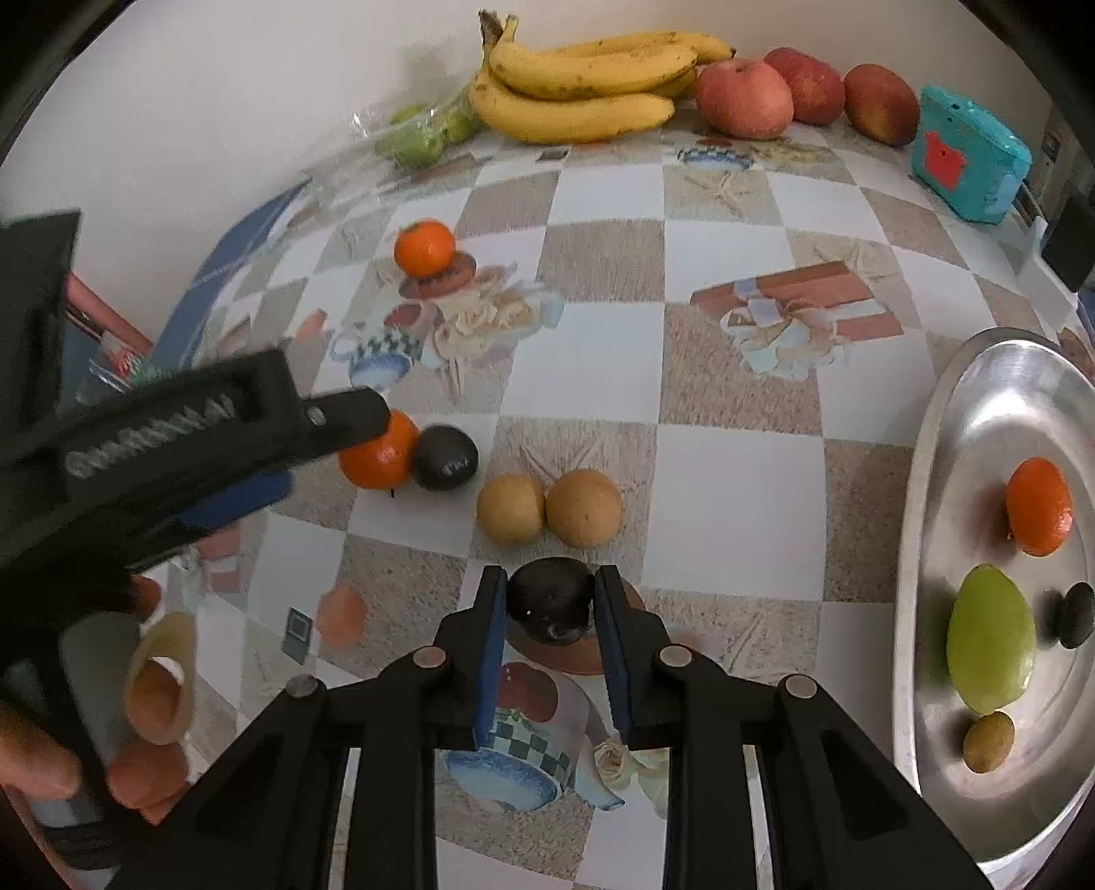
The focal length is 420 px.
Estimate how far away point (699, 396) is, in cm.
15.6
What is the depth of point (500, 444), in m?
0.174
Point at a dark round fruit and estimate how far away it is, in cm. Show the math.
Position in the image: (446, 455)
Opposite edges: (413, 458), (478, 458)
Span in pixels = 478 - 413 = 65 px
Real span ≈ 2.6 cm
Depth = focal length · real span / span in pixels = 420 · 2.6 / 65 = 16.8 cm
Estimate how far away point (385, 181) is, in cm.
31.5
